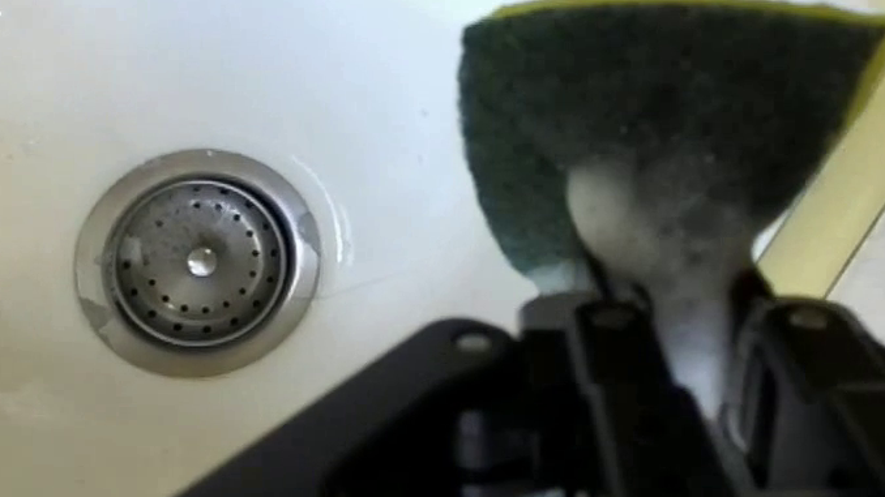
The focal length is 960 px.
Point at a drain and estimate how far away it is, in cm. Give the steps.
Pixel: (195, 241)
Opposite edges: (77, 262), (317, 262)
Apparent size = 317 - 77 = 240 px
True size ≈ 11.0 cm
Depth = focal length × true size / apparent size = 960 × 11.0 / 240 = 44.0 cm
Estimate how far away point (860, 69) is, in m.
0.144
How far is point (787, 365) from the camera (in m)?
0.124
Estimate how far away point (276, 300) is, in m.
0.470
